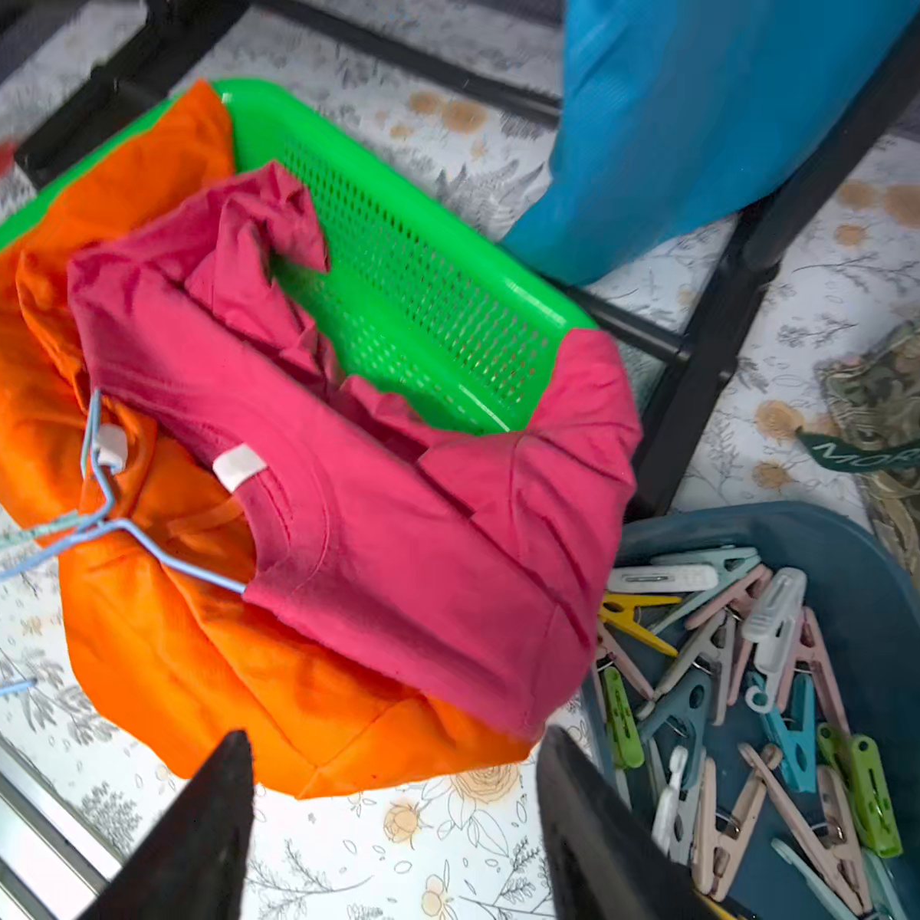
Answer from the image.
Input: Question for the scene: gripper goes 210 mm ahead in its facing direction — is the orange shirt seen at (165, 654) still beyond it?
[1] No [2] Yes
Output: [1] No
Input: Do you know how far the fingertips are from the pink shirt seen at (363, 494)?
[1] 36 mm [2] 78 mm [3] 170 mm [4] 16 mm
Output: [3] 170 mm
Input: left or right of the jaws: the orange shirt seen at (165, 654)
[1] right [2] left
Output: [2] left
